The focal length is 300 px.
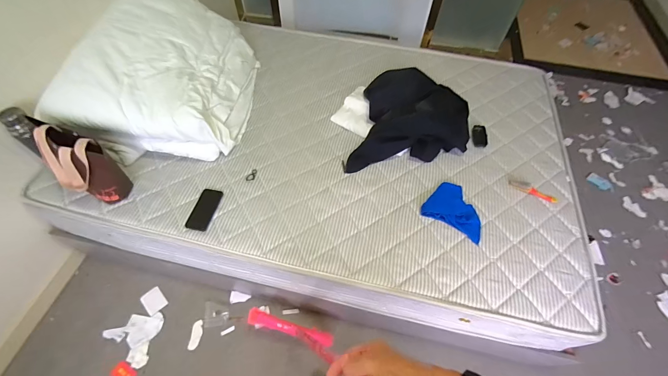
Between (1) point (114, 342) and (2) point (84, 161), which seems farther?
(1) point (114, 342)

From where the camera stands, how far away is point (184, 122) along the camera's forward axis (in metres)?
1.06

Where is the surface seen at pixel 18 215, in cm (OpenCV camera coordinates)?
(-112.6, 9.6, 108.7)

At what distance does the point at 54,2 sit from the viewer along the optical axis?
116.9cm

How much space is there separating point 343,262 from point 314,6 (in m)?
1.86

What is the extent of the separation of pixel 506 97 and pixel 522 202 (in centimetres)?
58.7

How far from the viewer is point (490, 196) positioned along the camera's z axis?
1.13m

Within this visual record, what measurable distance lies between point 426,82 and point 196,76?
94.1cm

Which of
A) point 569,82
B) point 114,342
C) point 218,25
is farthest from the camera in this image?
point 569,82

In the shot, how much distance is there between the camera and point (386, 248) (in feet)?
3.35

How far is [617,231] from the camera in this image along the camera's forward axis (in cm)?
159.0

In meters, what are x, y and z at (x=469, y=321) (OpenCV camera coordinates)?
(0.427, 0.419, 0.957)

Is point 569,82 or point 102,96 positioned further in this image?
point 569,82

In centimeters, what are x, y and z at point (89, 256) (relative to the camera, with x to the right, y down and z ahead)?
(-108.7, 30.6, 135.4)

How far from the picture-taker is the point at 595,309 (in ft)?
3.00

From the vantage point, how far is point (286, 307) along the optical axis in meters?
1.29

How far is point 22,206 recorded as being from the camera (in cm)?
108.5

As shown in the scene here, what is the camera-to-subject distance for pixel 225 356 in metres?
1.23

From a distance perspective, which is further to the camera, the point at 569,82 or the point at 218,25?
the point at 569,82

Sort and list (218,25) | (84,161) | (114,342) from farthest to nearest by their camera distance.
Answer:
1. (218,25)
2. (114,342)
3. (84,161)

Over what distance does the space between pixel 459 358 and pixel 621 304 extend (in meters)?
0.78

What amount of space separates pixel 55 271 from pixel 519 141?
6.548 feet

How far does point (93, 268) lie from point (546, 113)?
2137mm
